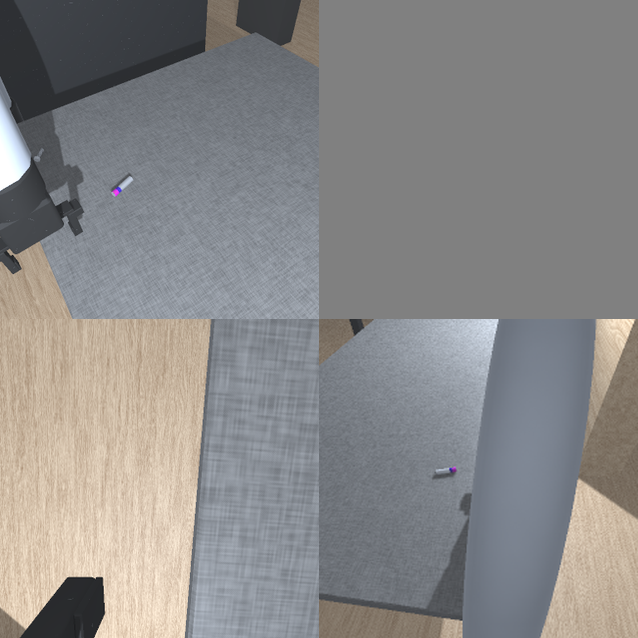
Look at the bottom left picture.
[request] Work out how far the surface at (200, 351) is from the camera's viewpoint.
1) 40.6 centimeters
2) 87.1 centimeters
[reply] 2
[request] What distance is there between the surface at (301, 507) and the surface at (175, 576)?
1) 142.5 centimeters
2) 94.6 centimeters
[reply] 2
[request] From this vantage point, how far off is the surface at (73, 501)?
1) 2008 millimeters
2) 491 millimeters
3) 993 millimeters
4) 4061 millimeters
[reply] 3
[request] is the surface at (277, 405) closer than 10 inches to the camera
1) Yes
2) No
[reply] 1
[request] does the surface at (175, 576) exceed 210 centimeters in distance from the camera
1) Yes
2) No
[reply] 2
